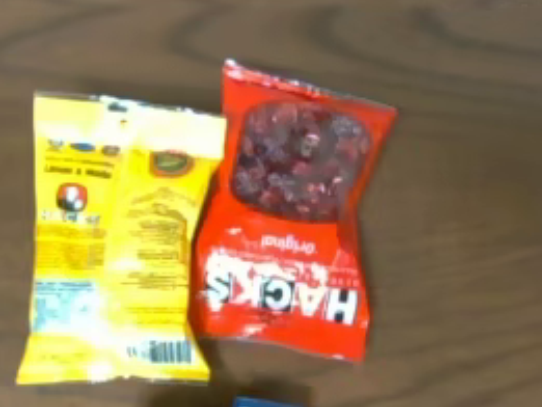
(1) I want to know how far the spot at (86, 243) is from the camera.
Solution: 14.8 in
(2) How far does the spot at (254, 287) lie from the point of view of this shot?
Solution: 15.3 in
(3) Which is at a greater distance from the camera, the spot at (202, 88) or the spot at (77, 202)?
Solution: The spot at (202, 88)
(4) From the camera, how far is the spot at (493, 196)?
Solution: 17.3 in
